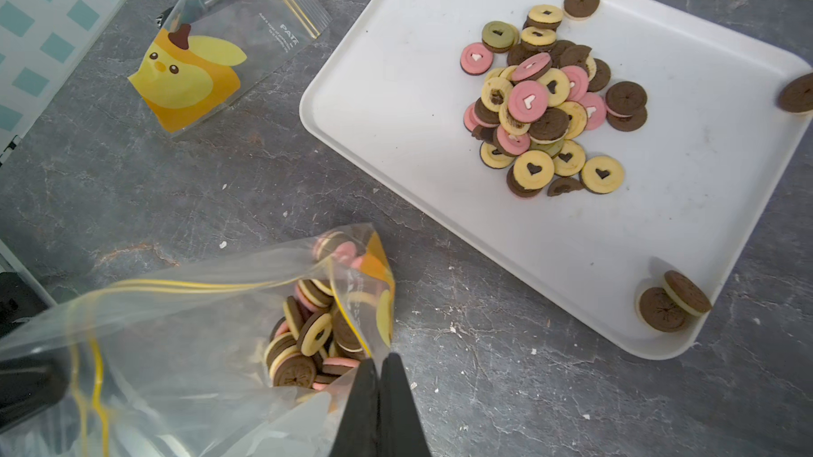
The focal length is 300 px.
If the tray @ column 584, row 245 were pushed to the right in the image, would it end up nearer the photo's centre?
no
After spinning the image a half circle, would the ziploc bag @ column 232, row 53 lie right or left of centre?
right
